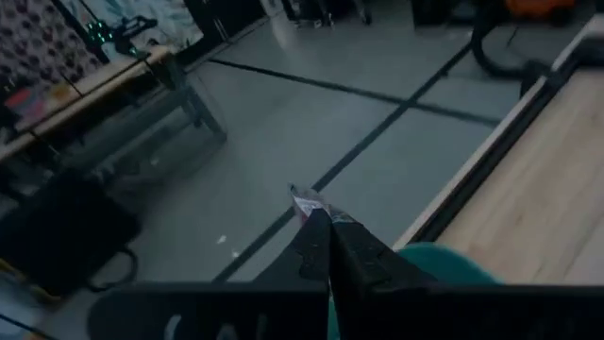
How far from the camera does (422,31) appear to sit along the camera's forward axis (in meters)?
2.727

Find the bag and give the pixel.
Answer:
(307, 204)

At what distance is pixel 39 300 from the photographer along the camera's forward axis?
1.783 m

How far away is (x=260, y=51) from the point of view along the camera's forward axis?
4.034m

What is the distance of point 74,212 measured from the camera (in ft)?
5.842

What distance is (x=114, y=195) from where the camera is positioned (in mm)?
2329

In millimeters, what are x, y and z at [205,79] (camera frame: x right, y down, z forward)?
(-1273, -1200, 3929)

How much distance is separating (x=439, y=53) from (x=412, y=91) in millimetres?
503

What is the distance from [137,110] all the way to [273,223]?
139.1cm

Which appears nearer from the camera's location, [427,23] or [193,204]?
[193,204]

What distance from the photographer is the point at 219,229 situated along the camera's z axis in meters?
1.853

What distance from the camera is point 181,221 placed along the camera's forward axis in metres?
2.033

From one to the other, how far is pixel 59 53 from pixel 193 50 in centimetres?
150.7

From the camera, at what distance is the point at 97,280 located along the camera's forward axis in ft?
6.073

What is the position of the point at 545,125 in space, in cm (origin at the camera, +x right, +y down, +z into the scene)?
(38.0, -7.5, 47.5)

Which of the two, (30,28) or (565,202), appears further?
(30,28)

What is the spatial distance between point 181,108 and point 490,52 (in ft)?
7.722

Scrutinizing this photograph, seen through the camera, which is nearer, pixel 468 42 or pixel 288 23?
pixel 468 42
